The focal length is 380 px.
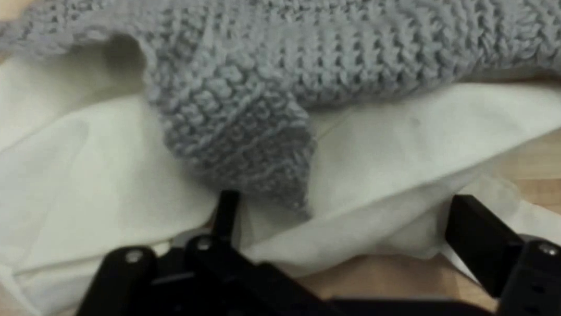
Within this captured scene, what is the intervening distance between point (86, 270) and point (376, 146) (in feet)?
0.380

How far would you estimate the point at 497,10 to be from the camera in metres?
0.141

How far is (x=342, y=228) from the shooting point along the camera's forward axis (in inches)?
5.60

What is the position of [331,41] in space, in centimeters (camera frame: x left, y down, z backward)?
(-1.8, -4.2, -13.9)

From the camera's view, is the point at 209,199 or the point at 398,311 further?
the point at 209,199

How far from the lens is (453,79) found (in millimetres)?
141

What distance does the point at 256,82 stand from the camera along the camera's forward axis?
0.384 ft

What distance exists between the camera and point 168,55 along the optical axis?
119 millimetres

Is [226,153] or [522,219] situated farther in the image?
[522,219]

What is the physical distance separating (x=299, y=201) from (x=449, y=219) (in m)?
0.068

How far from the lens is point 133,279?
0.095 meters

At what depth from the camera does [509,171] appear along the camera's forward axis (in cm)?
17.5

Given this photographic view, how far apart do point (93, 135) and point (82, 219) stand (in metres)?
0.031

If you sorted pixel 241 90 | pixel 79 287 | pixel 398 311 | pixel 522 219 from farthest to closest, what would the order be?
1. pixel 522 219
2. pixel 79 287
3. pixel 241 90
4. pixel 398 311

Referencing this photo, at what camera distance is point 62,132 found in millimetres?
142

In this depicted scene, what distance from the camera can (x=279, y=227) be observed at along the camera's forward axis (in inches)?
5.77

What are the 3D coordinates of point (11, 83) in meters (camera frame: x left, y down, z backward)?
(0.108, -0.030, -0.153)

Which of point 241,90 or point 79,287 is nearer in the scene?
point 241,90

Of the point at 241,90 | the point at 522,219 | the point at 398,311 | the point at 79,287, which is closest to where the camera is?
the point at 398,311

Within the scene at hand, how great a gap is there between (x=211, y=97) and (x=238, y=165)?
2.5 centimetres

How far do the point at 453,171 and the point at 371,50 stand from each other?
5.4cm

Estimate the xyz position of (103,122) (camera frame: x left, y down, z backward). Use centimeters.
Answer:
(6.7, -1.3, -14.4)

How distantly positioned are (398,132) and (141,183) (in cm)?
9.8
